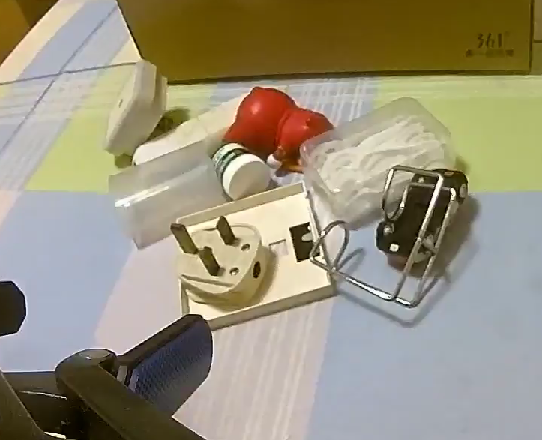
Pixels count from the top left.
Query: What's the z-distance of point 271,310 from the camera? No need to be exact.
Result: Approx. 30 centimetres.
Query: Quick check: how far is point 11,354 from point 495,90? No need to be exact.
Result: Approx. 39 centimetres.
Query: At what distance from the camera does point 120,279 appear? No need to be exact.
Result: Approx. 36 centimetres.
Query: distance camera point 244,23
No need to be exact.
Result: Approx. 42 centimetres.
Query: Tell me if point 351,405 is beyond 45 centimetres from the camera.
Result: No.
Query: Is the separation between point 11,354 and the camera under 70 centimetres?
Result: Yes.
